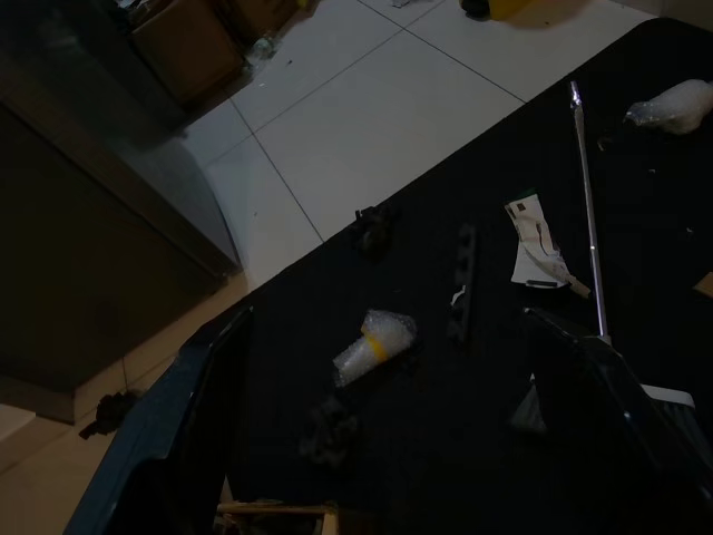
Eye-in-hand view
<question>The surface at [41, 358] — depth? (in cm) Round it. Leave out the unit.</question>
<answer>78</answer>
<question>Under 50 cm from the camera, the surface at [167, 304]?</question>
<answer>No.</answer>
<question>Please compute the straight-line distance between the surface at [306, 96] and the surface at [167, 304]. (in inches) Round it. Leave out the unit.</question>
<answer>23</answer>
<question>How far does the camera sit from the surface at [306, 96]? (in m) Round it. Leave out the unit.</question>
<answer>1.07</answer>
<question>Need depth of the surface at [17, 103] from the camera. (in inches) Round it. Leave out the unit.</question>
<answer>21</answer>
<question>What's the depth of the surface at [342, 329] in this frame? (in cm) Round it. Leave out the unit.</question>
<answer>70</answer>
